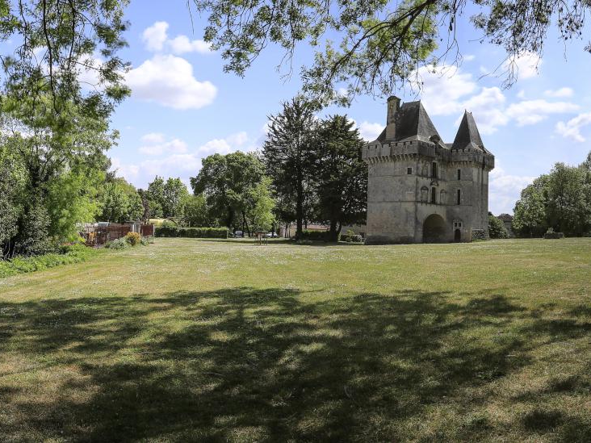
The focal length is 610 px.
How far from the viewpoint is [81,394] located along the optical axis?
7.16m

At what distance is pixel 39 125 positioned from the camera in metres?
12.3

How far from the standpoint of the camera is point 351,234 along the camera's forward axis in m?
53.3

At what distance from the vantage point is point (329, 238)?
53.2 m

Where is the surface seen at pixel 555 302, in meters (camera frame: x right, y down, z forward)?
(4.67, 1.49, 10.35)

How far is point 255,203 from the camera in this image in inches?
2248

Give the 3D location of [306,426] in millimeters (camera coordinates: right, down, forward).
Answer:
(147, 1893, 5864)

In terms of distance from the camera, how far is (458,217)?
45.6 metres

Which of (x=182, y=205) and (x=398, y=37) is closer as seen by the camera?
(x=398, y=37)

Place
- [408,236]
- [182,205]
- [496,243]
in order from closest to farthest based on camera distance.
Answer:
1. [496,243]
2. [408,236]
3. [182,205]

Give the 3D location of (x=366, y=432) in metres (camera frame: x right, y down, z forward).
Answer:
(0.66, 1.90, 5.56)

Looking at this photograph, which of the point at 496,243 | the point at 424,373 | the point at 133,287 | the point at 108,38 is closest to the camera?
the point at 424,373

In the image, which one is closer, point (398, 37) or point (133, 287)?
point (398, 37)

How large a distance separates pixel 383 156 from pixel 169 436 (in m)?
39.9

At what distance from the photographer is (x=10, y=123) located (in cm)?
2681

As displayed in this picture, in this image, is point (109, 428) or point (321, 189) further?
point (321, 189)

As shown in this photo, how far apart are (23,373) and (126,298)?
18.4ft

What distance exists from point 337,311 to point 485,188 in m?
39.7

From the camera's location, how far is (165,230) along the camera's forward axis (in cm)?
7110

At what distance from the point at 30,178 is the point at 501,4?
17960 millimetres

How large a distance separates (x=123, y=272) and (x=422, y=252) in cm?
1249

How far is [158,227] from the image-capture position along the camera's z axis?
73146mm

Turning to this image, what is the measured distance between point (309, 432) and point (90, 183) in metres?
23.0
